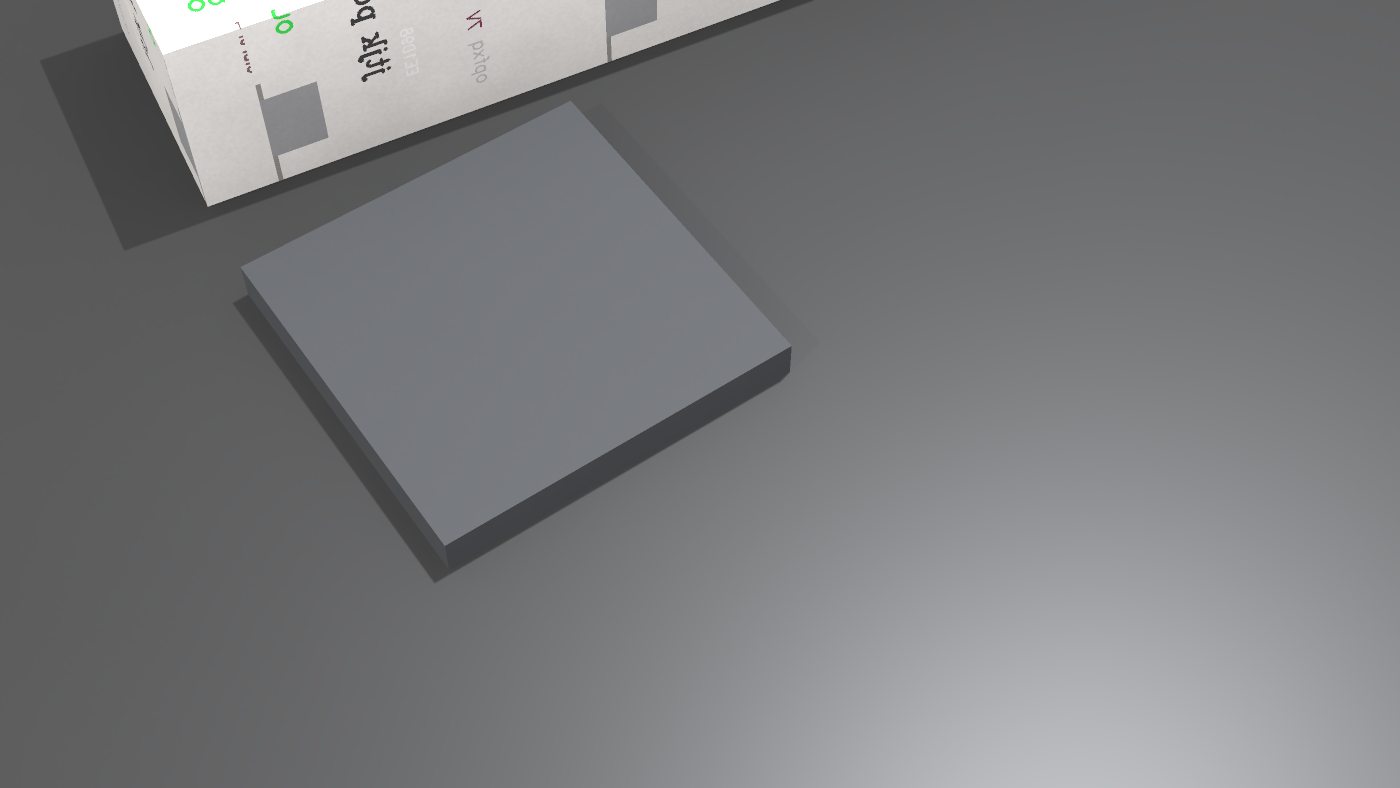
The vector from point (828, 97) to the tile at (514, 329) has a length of 7.9 cm.
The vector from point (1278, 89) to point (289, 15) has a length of 17.6 cm.
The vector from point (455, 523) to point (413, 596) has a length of 1.3 cm.
